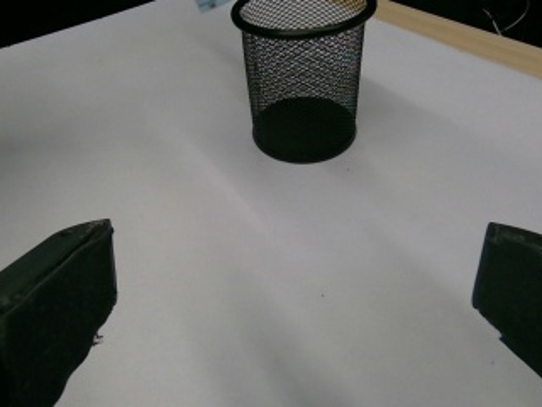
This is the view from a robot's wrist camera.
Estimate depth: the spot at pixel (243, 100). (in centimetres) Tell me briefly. The spot at pixel (243, 100) has a depth from the camera of 34cm.
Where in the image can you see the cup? (305, 83)
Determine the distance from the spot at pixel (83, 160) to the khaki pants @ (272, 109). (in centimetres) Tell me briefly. I can't find the khaki pants in this picture.
